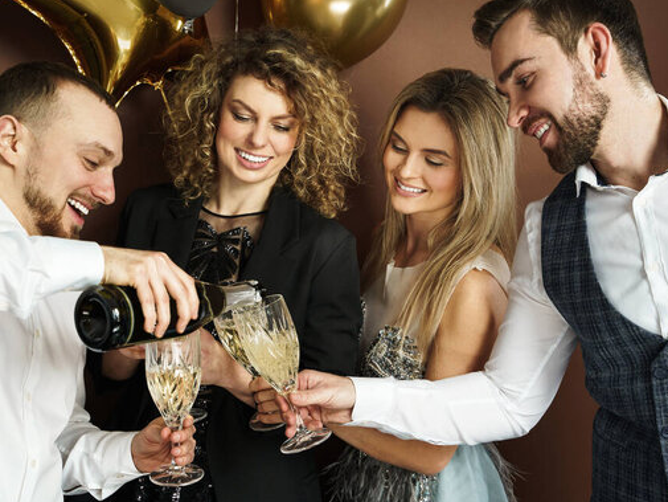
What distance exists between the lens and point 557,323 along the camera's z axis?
1.67 meters

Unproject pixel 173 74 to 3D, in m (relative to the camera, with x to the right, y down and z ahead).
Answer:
(-0.49, -0.54, 2.15)

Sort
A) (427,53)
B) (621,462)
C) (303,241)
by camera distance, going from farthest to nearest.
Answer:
1. (427,53)
2. (303,241)
3. (621,462)

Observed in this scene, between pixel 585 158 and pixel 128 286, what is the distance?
40.0 inches

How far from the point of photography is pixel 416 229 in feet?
7.21

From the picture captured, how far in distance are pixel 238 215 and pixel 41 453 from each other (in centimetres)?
88

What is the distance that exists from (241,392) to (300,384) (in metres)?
0.20

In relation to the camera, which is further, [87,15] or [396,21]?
[396,21]

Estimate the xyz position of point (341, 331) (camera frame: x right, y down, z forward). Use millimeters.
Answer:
(21, 213, 1853)

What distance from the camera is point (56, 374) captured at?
1.48m

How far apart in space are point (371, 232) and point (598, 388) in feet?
3.82

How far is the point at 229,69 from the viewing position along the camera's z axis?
204 cm

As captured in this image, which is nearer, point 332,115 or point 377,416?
point 377,416

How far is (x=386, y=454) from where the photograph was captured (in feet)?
5.99

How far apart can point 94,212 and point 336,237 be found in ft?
2.65

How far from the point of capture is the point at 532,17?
160cm

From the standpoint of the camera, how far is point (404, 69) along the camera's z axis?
8.12ft

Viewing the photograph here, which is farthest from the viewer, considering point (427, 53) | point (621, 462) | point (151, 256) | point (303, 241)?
point (427, 53)

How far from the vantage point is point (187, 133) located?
2.10 metres

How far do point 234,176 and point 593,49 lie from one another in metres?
0.99

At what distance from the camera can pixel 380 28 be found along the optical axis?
2.06m

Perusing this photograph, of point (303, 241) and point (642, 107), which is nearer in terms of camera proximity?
point (642, 107)

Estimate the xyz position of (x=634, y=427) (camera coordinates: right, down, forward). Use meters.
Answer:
(0.63, 0.37, 1.50)
